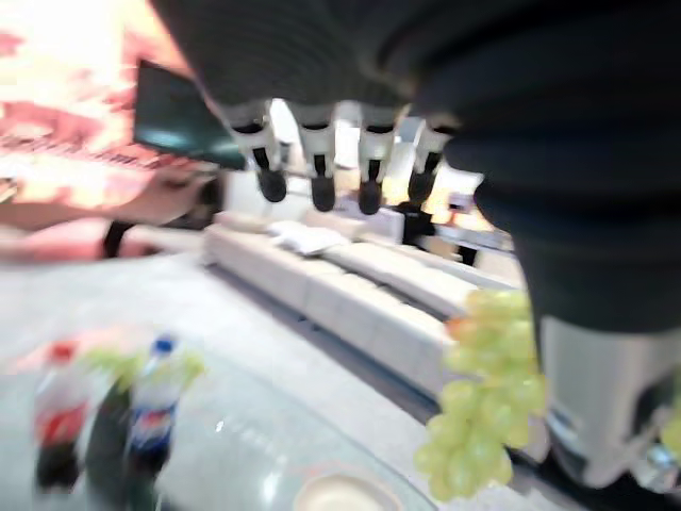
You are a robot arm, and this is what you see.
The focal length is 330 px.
What's the depth to the point at <435, 449>? Report lengths in cm. No need to be exact. -> 18
Q: distance between the point at <542, 284> and the point at <292, 428>? Report lengths in cm. No need to be exact. -> 71
what is the distance from camera to the point at <292, 428> minus the distance to the point at <495, 329>
Report lengths in cm. No need to be exact. -> 47
